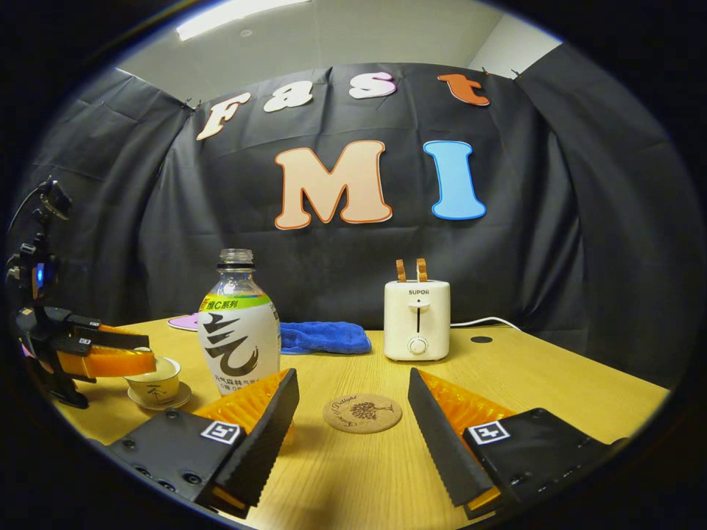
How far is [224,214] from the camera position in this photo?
817 millimetres

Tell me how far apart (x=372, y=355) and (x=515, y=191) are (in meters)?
0.65

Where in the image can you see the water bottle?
[238, 327]

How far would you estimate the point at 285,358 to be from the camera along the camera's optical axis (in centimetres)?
42.3

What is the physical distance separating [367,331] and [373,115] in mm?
863

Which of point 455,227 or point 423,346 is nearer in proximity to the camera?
point 423,346

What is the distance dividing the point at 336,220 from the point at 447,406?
0.69 m

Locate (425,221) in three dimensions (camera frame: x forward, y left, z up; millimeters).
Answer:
(661, -210, 147)

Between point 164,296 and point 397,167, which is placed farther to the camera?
point 164,296

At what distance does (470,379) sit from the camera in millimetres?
291

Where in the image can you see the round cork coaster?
[361, 412]

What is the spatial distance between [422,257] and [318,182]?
0.44 meters

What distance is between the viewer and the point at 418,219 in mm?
667

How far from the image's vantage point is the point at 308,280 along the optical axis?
0.74 meters

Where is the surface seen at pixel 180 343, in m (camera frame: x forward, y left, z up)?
(0.451, 0.443, -0.221)

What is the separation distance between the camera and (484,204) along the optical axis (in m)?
0.60

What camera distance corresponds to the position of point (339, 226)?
0.72 m

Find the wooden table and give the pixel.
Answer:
[549,383]

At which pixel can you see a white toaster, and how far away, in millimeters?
[417,320], 395 millimeters

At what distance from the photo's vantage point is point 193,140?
3.031ft

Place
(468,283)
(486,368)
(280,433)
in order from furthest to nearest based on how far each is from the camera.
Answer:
(468,283), (486,368), (280,433)
